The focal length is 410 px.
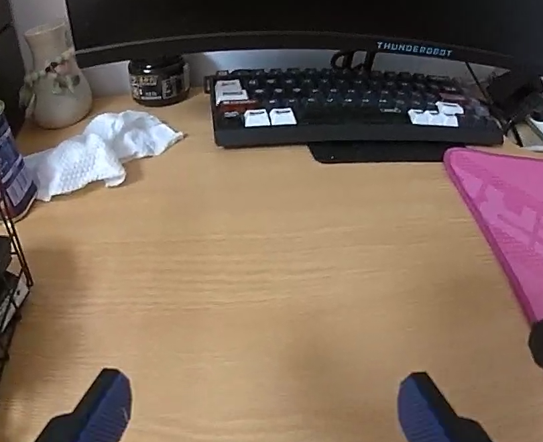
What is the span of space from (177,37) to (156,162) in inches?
4.47

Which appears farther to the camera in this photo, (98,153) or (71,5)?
(98,153)

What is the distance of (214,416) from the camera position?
0.19 meters

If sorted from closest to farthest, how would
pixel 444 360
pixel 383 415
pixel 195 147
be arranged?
1. pixel 383 415
2. pixel 444 360
3. pixel 195 147

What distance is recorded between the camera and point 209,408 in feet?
0.65

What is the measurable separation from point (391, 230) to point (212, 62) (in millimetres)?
299

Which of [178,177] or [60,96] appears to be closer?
[178,177]

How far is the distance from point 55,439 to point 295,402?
15.2 centimetres

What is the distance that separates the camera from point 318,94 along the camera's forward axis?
0.40 m

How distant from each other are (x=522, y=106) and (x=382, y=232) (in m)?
0.30

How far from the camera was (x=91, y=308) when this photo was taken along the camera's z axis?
0.781 feet

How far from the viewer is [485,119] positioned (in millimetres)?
401

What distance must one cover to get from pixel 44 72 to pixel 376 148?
33.9cm

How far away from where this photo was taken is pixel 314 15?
0.29 m

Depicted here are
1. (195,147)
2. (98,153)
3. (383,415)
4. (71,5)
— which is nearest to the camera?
(383,415)

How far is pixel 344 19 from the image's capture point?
293 millimetres

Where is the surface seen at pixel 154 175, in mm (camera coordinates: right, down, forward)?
(-98, -39, 337)

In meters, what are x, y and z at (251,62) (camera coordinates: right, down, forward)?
(-0.023, -0.189, 0.466)

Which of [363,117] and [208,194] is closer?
[208,194]

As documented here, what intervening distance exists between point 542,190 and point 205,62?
39.7cm

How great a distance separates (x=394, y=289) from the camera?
26.0 centimetres

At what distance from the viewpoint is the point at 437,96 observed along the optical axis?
417 mm

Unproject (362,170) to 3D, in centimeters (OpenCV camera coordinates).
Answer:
(7.9, -4.5, 35.3)
